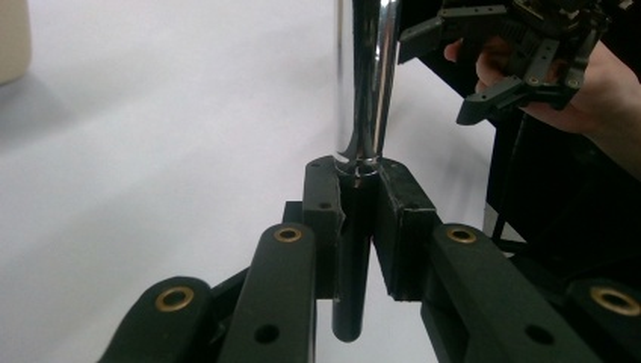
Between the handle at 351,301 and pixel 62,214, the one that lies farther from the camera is pixel 62,214.
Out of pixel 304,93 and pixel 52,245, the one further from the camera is pixel 304,93.
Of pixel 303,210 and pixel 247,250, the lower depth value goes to pixel 303,210.
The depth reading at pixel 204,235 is 0.172 meters.
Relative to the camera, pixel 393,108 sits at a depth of 0.353 meters.
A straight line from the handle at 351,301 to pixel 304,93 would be 0.213 meters long.
